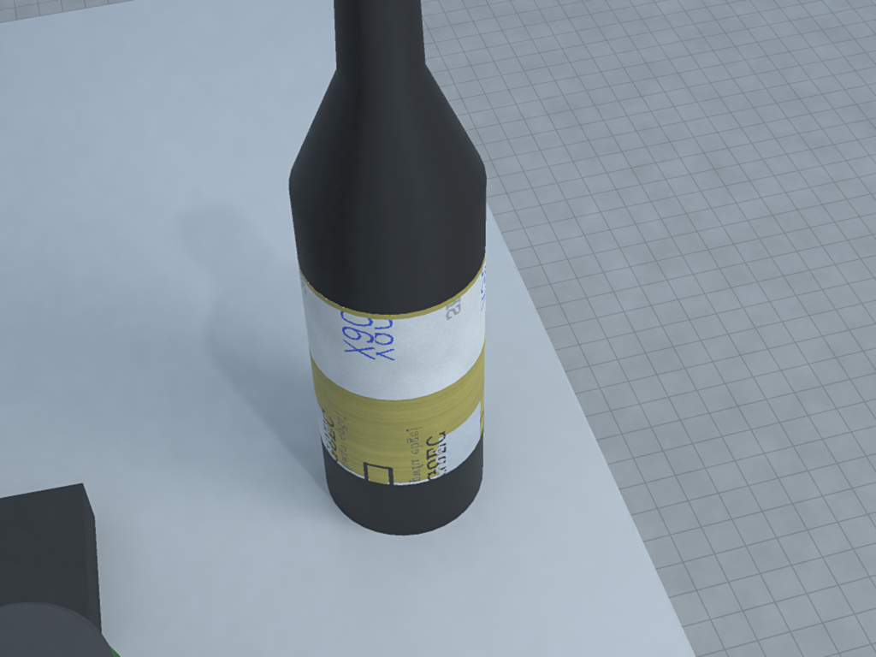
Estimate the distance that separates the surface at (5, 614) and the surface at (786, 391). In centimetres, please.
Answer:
Close to 128.7 centimeters.
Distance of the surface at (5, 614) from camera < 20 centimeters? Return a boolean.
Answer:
False
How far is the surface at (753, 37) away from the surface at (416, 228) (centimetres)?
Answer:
Around 170.1 centimeters.
